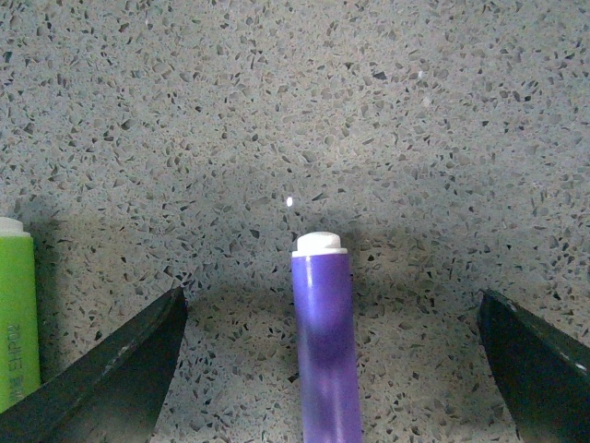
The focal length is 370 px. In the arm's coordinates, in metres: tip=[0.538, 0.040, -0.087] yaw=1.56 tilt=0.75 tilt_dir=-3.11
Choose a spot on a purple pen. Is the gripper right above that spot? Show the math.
Purple pen: at (323, 285)
Where the gripper would land: (327, 304)
Error right in the image ≈ -0.002 m
Error up in the image ≈ 0.005 m
Image right, in the arm's axes = (cos(yaw), sin(yaw)) = (cos(1.56), sin(1.56)) = (0.011, 1.000)
Image up, in the arm's axes = (-sin(yaw), cos(yaw)) = (-1.000, 0.011)
Move = error right · image right + error up · image up = -0.002 · (0.011, 1.000) + 0.005 · (-1.000, 0.011) = (-0.005, -0.002) m
Goal = tip + move = (0.538, 0.040) + (-0.005, -0.002) = (0.533, 0.038) m
Distance to move = √((-0.005)² + (-0.002)²) = 0.005 m
Lined up (within 0.02 m)? 0.005 < 0.02, so yes
